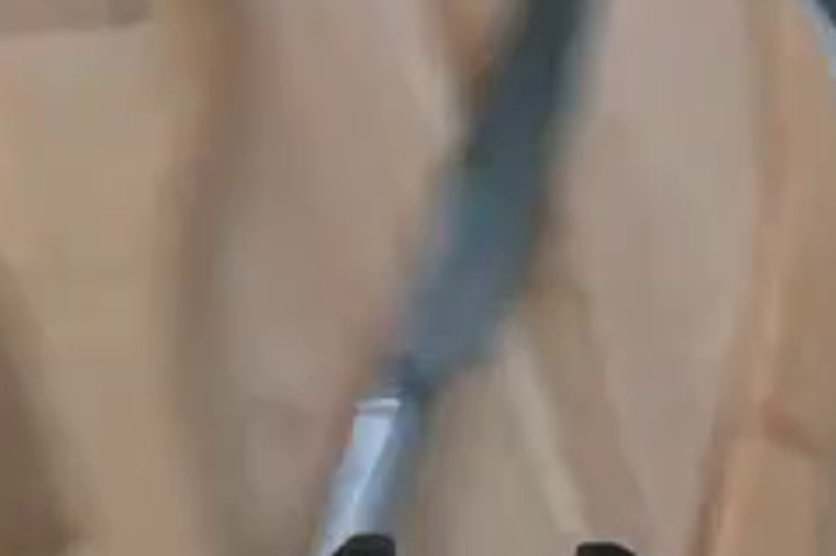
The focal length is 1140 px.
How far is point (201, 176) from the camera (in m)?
0.19
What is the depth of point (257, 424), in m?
0.19
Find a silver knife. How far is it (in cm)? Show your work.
Location: (487, 218)
Endpoints: (434, 211), (532, 248)
Size in the image = √((532 − 434)² + (248 − 211)²) = 105 px
Real size ≈ 2.0 cm
Distance from the camera = focal length × real size ÷ size in the image = 1140 × 2.0 ÷ 105 = 21.7 cm
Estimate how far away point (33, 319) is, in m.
0.18
